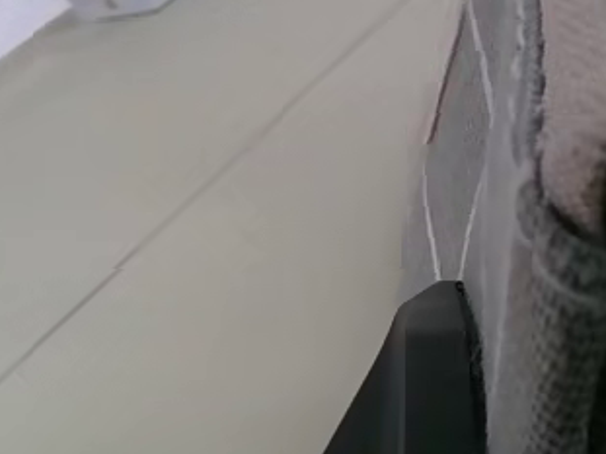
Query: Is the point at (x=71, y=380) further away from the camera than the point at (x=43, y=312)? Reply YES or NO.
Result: NO
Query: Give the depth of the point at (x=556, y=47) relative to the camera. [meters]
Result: 0.064 m
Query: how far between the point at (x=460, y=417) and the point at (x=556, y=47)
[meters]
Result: 0.032 m
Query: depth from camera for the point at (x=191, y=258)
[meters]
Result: 0.264 m
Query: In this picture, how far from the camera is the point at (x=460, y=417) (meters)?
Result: 0.063 m
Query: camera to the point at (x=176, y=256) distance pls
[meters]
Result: 0.269 m
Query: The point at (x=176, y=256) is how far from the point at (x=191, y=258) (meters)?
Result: 0.008 m
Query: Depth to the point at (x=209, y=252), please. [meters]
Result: 0.260 m
